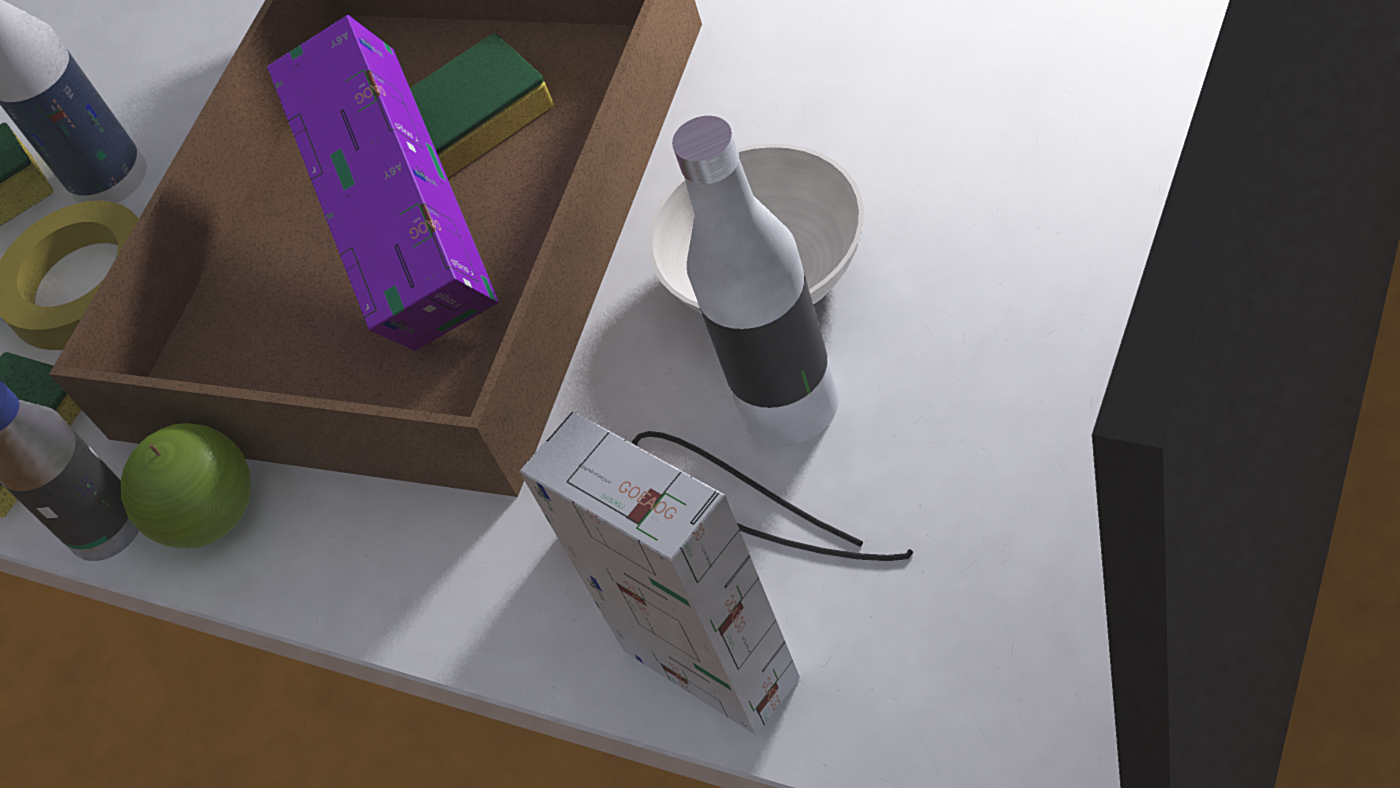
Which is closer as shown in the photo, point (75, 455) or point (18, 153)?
point (75, 455)

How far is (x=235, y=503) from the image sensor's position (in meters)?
1.03

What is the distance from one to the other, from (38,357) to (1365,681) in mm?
1148

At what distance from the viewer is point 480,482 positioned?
102.8 centimetres

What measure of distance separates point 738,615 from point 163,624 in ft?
4.01

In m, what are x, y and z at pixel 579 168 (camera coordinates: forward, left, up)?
(1.070, 0.075, 0.140)

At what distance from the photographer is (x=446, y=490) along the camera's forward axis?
1.04 meters

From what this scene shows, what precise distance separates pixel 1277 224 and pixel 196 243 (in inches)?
30.79

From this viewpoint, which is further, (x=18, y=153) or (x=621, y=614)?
(x=18, y=153)

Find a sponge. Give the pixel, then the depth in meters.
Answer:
(479, 101), 1.189 meters

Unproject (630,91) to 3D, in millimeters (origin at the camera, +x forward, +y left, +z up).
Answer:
(1124, 45, 198)

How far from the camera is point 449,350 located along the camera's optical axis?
1105mm

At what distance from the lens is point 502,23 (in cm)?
127.8

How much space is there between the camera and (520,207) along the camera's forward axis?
1.16m

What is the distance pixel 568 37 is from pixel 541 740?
75.0cm

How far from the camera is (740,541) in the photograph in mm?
800

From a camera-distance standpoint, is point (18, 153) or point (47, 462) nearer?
point (47, 462)

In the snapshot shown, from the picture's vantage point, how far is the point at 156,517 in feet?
3.33
